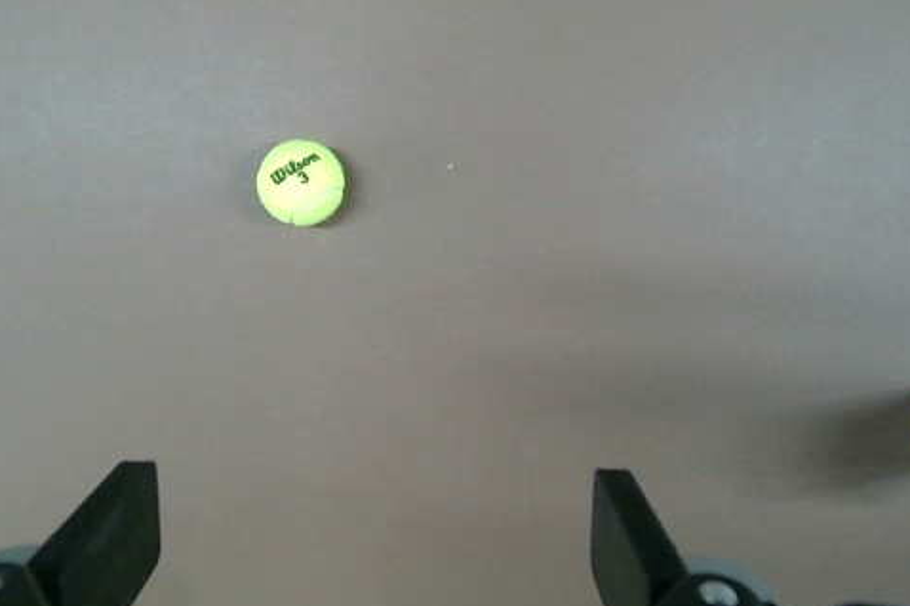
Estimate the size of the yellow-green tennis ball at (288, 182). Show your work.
Real span ~ 6.6 cm
Edges: (257, 182), (343, 182)
Span in pixels = 343 - 257 = 86 px
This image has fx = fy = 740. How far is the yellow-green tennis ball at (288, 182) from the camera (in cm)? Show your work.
Distance = focal length * real span / span in pixels = 740 * 6.6 / 86 = 56.8 cm
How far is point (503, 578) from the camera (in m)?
0.644
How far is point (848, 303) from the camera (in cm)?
63.6
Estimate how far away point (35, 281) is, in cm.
62.5
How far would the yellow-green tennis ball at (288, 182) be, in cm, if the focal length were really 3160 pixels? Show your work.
Distance = focal length * real span / span in pixels = 3160 * 6.6 / 86 = 242.5 cm
